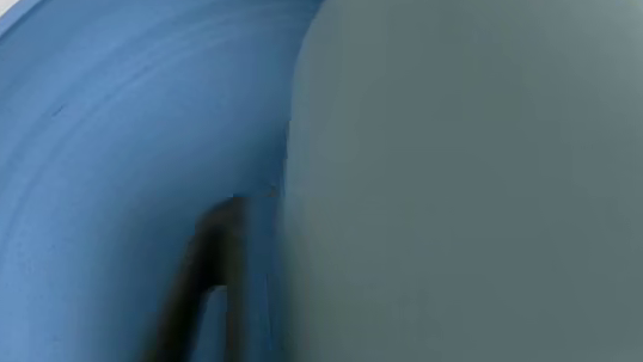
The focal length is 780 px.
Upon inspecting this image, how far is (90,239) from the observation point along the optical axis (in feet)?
0.581

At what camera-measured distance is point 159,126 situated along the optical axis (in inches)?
7.25

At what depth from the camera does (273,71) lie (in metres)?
0.189

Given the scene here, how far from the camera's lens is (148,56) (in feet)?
0.606

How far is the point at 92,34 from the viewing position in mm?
180

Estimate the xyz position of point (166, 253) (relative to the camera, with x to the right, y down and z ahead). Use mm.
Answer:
(-36, 17, 179)

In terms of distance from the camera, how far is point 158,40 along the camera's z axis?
0.607 feet

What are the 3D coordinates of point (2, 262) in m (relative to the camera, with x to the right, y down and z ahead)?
(-0.073, 0.019, 0.171)

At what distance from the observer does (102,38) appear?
0.593 ft

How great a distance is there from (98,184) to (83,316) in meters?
0.031

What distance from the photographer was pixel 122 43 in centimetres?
18.3

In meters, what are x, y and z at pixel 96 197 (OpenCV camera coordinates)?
(-0.053, 0.004, 0.179)

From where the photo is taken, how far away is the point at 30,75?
17.5 cm
